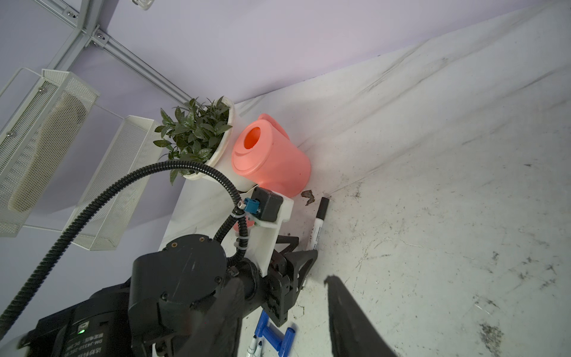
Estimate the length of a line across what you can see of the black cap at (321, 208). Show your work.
Physical size ≈ 3.4 cm
Opposite edges: (319, 218), (325, 197)
Size in pixels = √((325 − 319)² + (218 − 197)²) = 22 px
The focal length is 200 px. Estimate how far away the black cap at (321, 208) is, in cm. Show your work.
Distance from the camera = focal length × physical size ÷ size in pixels = 200 × 3.4 ÷ 22 = 30.9 cm
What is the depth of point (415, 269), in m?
0.237
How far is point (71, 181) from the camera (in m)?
0.524
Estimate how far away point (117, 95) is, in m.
0.601
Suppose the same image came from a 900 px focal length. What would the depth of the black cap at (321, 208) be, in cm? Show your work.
Distance from the camera = focal length × physical size ÷ size in pixels = 900 × 3.4 ÷ 22 = 139.1 cm
